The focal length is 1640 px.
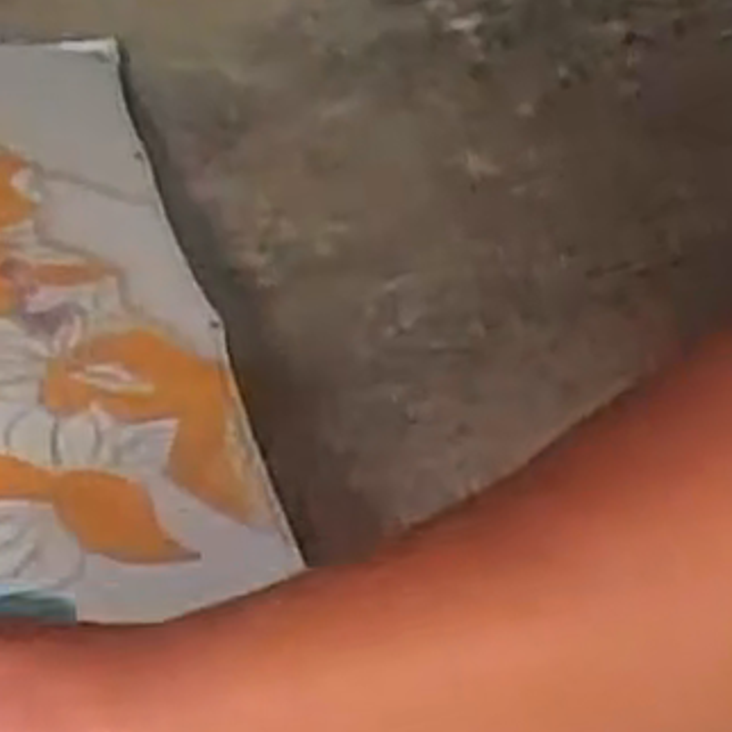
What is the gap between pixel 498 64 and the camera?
131.7 cm

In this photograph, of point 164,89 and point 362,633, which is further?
point 164,89

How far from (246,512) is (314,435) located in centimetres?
26.2

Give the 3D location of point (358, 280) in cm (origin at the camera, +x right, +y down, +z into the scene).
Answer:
(-0.6, -6.1, 117.6)

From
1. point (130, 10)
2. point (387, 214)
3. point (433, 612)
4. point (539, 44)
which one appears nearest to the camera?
point (433, 612)

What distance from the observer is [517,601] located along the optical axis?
395 mm

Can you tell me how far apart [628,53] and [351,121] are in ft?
0.760

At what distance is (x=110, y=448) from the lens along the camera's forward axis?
2.835ft

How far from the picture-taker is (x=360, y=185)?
1231 mm

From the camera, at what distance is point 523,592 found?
1.294 ft

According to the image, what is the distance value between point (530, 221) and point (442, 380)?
0.158 m

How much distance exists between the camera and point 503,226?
3.947ft

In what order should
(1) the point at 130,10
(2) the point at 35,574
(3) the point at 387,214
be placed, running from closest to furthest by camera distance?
(2) the point at 35,574 < (3) the point at 387,214 < (1) the point at 130,10

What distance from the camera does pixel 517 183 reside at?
1.225m

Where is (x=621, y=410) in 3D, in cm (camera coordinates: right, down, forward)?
(6.3, 1.1, 40.9)

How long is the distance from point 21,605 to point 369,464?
349 millimetres

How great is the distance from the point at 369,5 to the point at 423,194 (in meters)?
0.239

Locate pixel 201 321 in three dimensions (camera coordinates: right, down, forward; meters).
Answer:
(-0.100, -0.027, 0.989)

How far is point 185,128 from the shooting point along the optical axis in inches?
50.46

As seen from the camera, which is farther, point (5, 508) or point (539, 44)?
point (539, 44)

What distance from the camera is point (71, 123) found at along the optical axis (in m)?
1.211

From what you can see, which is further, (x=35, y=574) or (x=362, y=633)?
(x=35, y=574)

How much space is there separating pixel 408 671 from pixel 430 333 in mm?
754
